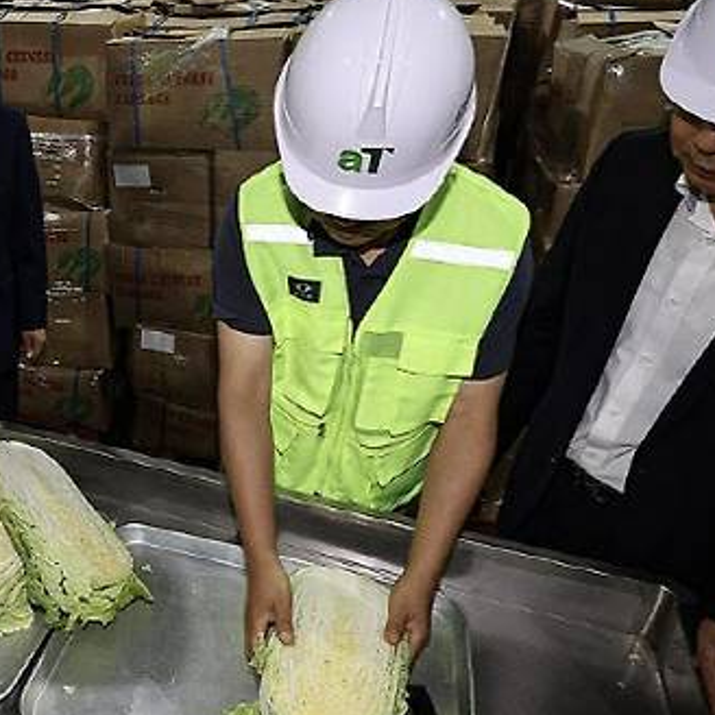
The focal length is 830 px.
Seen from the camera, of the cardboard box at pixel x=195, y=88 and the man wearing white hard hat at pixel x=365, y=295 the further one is the cardboard box.
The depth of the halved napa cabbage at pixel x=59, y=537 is 91.5 centimeters.
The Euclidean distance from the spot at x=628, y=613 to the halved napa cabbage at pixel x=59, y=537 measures 65.5 centimeters.
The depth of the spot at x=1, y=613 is 92.3 centimeters.
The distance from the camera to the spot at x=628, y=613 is 95.9 centimeters.
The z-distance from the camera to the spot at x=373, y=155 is 86.7 centimeters.
